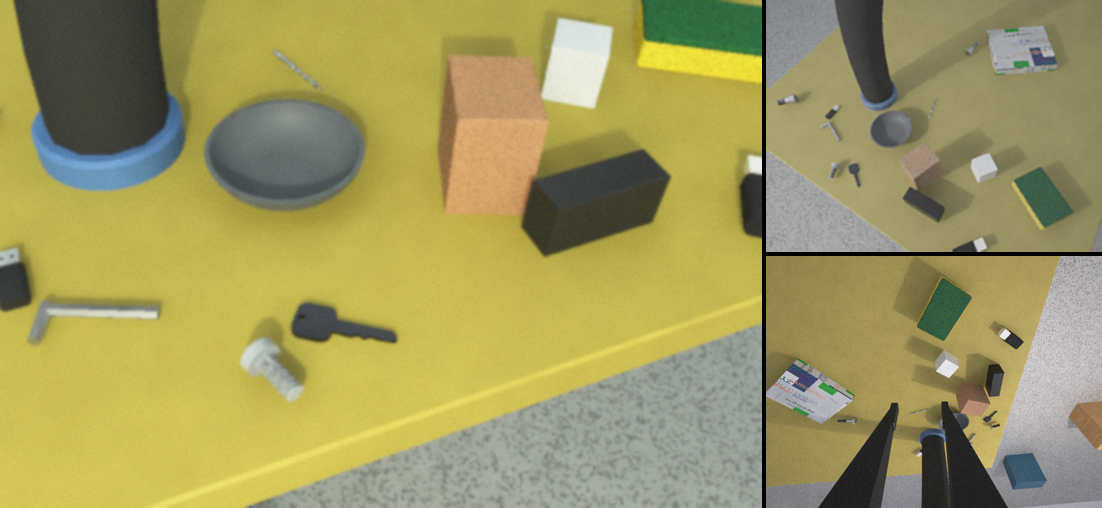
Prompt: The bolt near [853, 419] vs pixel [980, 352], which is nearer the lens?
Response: pixel [980, 352]

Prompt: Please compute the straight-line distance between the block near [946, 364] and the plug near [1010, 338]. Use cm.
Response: 15.0

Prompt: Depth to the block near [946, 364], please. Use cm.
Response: 38.6

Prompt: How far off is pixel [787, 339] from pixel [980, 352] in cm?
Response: 41.8

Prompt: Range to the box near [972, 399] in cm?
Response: 42.3

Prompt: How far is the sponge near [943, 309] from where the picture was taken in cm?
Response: 32.7

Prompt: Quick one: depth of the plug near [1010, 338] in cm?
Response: 38.5

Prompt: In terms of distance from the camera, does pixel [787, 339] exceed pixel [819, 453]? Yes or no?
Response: no

